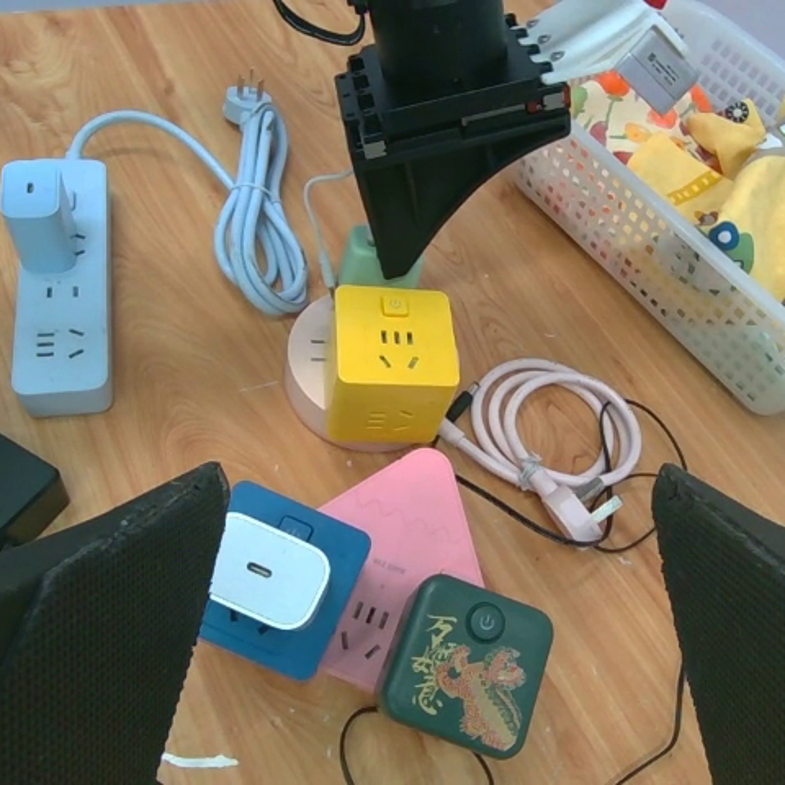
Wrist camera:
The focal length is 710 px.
[request] If you kept only the pixel columns with index below width / 2, would the white charger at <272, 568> still be visible?
[A] yes
[B] no
[reply] [A] yes
[request] Suppose the planner mirrors the frame horizontally. Which side, left or right, holds the plug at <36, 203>?
[A] right
[B] left
[reply] [A] right
[request] To correct an aim that landed on the white charger when the plug was the target, which way in the image should it move, left or right?
[A] left
[B] right
[reply] [A] left
[request] Comparing closeness to the camera, which of these claims is accurate: the white charger is nearer or the plug is nearer?
[A] the white charger is nearer
[B] the plug is nearer
[reply] [A] the white charger is nearer
[request] If you moved straight from the lens to each object at the same pace, which trip, to the white charger or the yellow cube at <393, 358>, would be slower?
[A] the white charger
[B] the yellow cube
[reply] [B] the yellow cube
